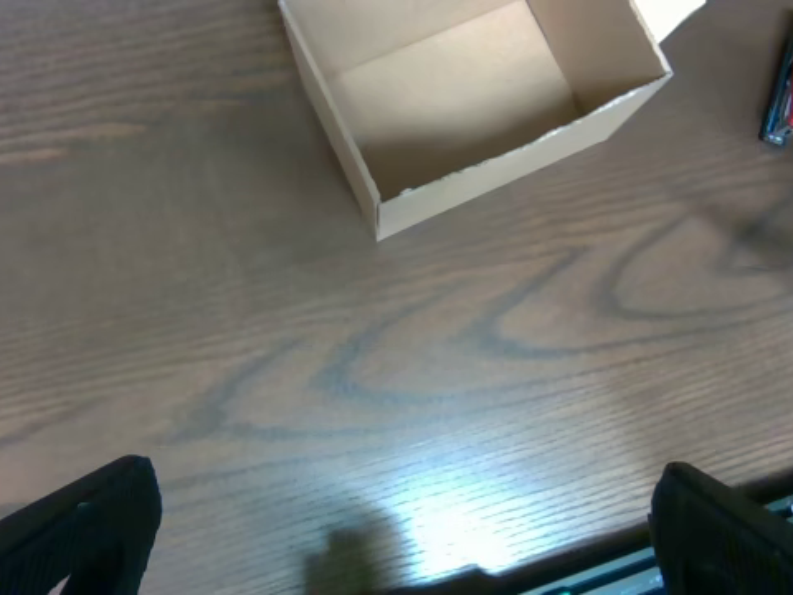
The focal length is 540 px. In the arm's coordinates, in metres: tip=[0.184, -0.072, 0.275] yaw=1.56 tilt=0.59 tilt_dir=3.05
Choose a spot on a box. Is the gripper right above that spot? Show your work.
Box: pixel (466, 90)
Where the gripper would land: (377, 399)
Gap right in the picture: about 0.064 m
Gap up in the picture: about 0.233 m
Picture right, in the arm's axes = (cos(yaw), sin(yaw)) = (cos(1.56), sin(1.56)) = (0.011, 1.000)
Picture up, in the arm's axes = (-sin(yaw), cos(yaw)) = (-1.000, 0.011)
Move = gap right * picture right + gap up * picture up = 0.064 * (0.011, 1.000) + 0.233 * (-1.000, 0.011) = (-0.232, 0.067) m
New position = tip + move = (0.184, -0.072) + (-0.232, 0.067) = (-0.048, -0.005) m
Length of the move = sqrt((-0.232)^2 + 0.067^2) = 0.241 m
Lined up (within 0.02 m)? 0.241 >= 0.02, so no
